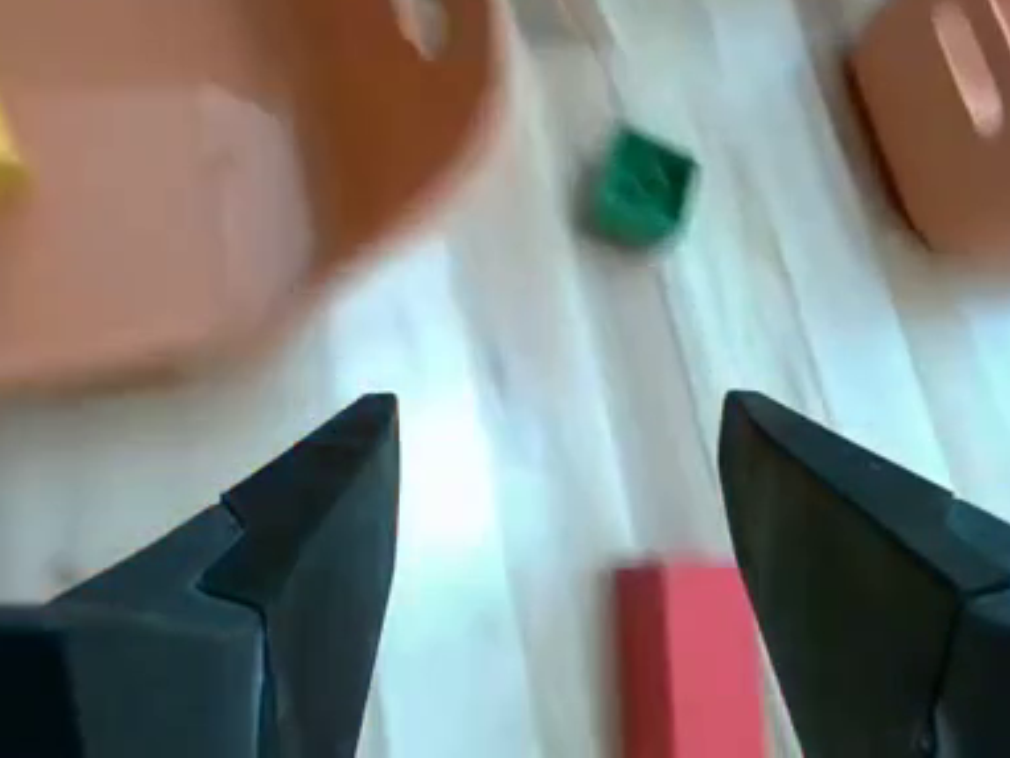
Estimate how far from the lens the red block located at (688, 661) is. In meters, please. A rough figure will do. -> Around 0.24 m.
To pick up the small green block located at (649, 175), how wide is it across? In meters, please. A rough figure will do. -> Around 0.03 m.
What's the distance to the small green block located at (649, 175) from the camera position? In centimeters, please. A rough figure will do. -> Around 30 cm.
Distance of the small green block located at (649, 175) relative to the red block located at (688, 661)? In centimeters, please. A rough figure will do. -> Around 16 cm.
